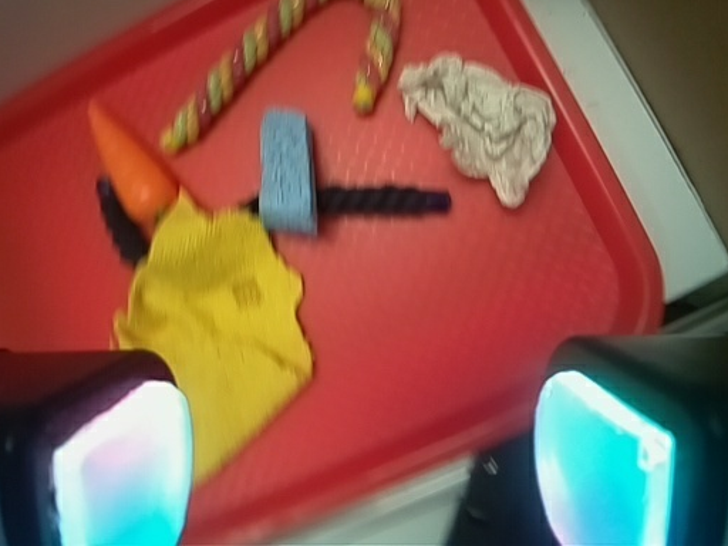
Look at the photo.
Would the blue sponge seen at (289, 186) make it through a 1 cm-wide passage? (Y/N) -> N.
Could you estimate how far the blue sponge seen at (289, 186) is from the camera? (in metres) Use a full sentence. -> The estimated depth of the blue sponge seen at (289, 186) from the camera is 0.241 m.
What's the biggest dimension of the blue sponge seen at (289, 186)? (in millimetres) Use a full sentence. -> In real life, the blue sponge seen at (289, 186) is about 68 mm long.
